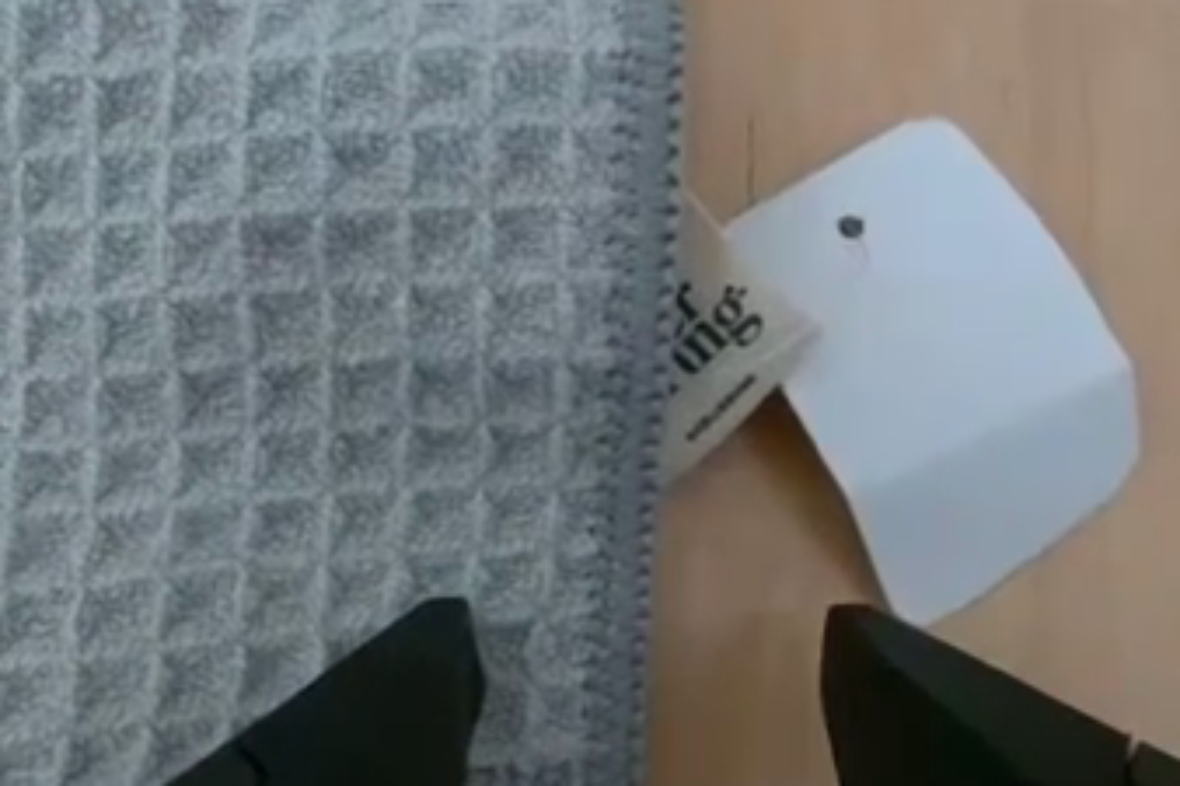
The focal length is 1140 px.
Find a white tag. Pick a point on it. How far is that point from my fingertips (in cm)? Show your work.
Where the fingertips would meet: at (652, 664), depth ≈ 11.0 cm
White tag: at (961, 389), depth ≈ 11.9 cm
Forward = object depth - fingertip depth = 11.9 - 11.0 = 0.9 cm
Right of the fingertips ≈ 3.4 cm
Down from the fingertips ≈ -2.7 cm
Straight-line distance = √(forward² + right² + down²) = √(0.9² + 3.4² + (-2.7)²) = 4.4 cm
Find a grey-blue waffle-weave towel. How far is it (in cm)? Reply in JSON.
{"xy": [54, 183], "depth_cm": 10.5}
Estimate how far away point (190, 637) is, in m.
0.106
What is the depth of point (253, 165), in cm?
10.4
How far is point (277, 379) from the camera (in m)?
0.108
